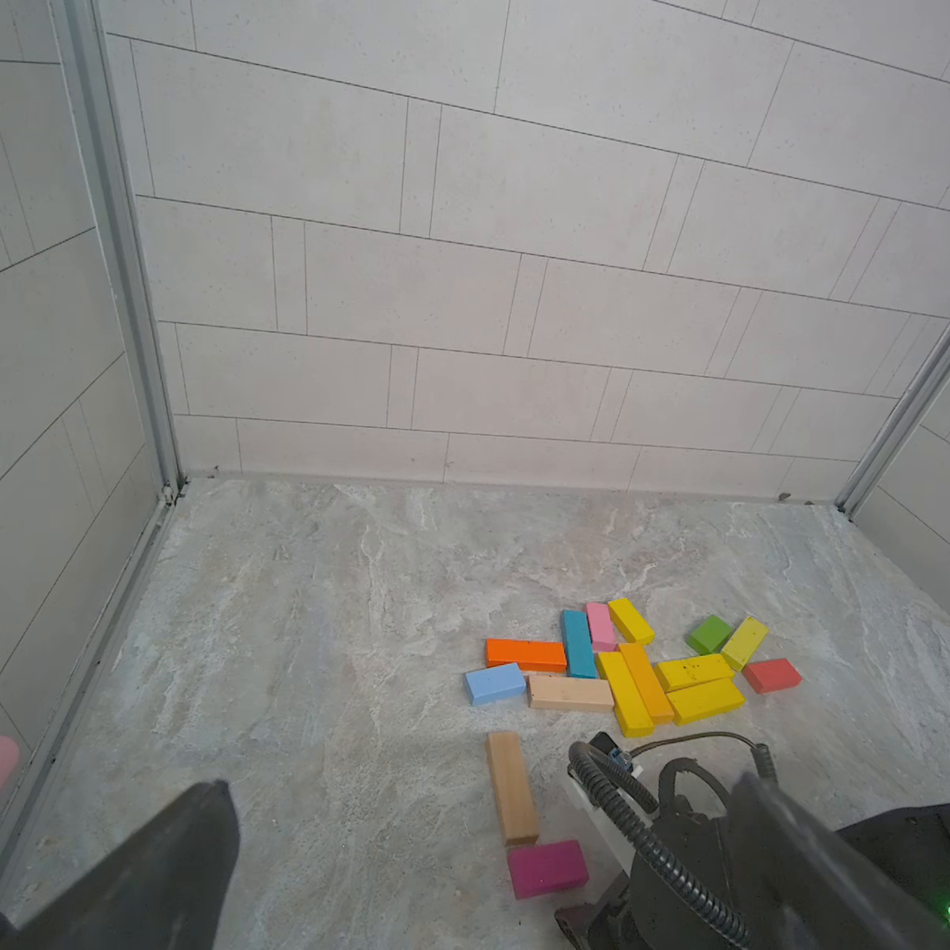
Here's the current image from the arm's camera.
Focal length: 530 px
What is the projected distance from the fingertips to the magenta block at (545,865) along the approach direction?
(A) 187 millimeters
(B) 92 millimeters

(A)

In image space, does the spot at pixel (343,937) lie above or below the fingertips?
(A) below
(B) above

(A)

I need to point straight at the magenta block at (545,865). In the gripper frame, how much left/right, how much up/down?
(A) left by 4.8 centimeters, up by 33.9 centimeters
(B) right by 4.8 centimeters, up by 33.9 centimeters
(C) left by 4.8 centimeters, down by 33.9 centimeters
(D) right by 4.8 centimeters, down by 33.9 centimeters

(D)

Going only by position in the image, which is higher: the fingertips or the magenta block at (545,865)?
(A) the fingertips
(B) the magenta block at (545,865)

(A)

